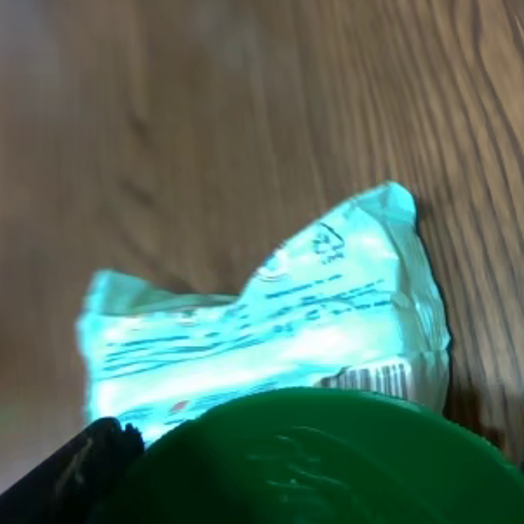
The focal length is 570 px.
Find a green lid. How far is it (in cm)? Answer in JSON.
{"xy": [310, 472], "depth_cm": 8.5}
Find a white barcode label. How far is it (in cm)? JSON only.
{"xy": [380, 376], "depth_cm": 15.1}
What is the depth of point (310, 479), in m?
0.085
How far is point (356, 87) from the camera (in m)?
0.209
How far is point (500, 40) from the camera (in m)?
0.184
